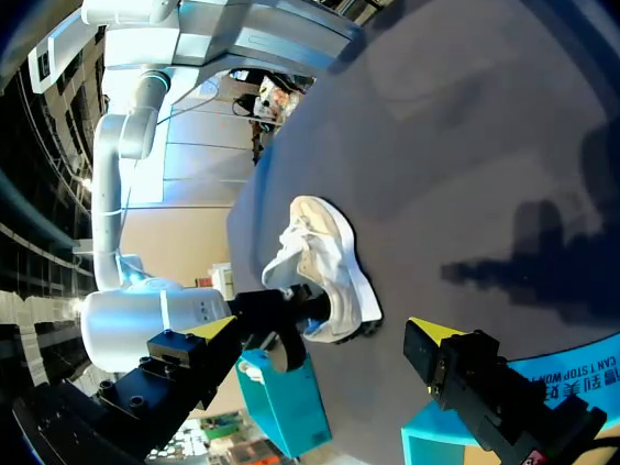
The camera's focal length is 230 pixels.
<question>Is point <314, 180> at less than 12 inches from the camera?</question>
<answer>No.</answer>
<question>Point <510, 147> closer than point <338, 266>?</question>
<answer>Yes.</answer>
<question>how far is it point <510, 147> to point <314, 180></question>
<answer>15.5 inches.</answer>
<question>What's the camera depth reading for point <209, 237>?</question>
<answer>88.9 inches.</answer>
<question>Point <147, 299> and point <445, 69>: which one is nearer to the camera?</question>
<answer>Point <147, 299>.</answer>
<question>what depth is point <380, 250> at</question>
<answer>14.1 inches.</answer>
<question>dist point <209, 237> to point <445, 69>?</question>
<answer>94.2 inches.</answer>
